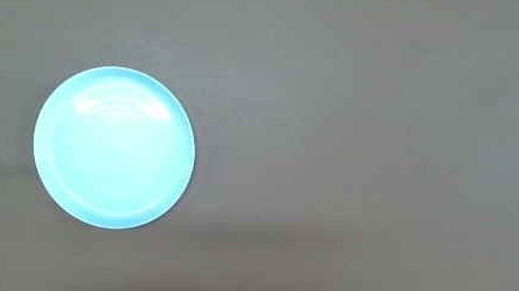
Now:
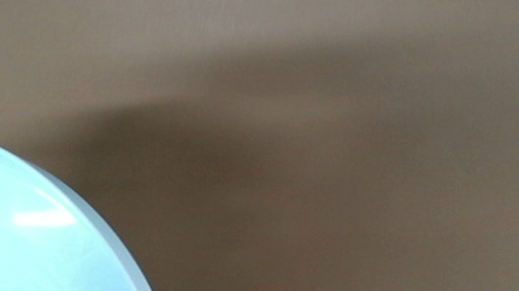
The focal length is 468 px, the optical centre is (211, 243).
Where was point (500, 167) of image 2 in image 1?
[326, 228]
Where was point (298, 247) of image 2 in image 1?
[206, 265]
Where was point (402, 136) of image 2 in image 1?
[272, 202]
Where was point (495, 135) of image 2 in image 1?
[323, 208]
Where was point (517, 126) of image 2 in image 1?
[334, 205]
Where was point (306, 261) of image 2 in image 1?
[210, 275]
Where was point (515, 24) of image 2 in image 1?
[330, 150]
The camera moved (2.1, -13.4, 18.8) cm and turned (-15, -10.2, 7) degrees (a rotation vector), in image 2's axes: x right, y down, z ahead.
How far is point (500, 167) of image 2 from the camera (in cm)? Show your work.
In image 1: (326, 228)
Lens distortion: small
Corrected for the turn = (326, 228) rotated by (15, 10.2, -7) degrees = (417, 75)
Disparity in y = 75 - 167 = -92 px
Pixels from centre = 75 - 243 = -168 px
Depth = (focal length * move down - pixels from centre * move ahead) / disparity = (468 * (-13.4) - (-168) * 18.8) / (-92) = (-6271.2 - (-3158.4)) / (-92) = -3112.8 / (-92) = 33.8 cm
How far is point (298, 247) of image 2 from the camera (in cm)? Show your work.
In image 1: (206, 265)
Lens distortion: small
Corrected for the turn = (206, 265) rotated by (15, 10.2, -7) degrees = (286, 135)
Disparity in y = 135 - 247 = -112 px
Pixels from centre = 135 - 243 = -108 px
Depth = (focal length * move down - pixels from centre * move ahead) / disparity = (468 * (-13.4) - (-108) * 18.8) / (-112) = (-6271.2 - (-2030.4)) / (-112) = -4240.8 / (-112) = 37.9 cm
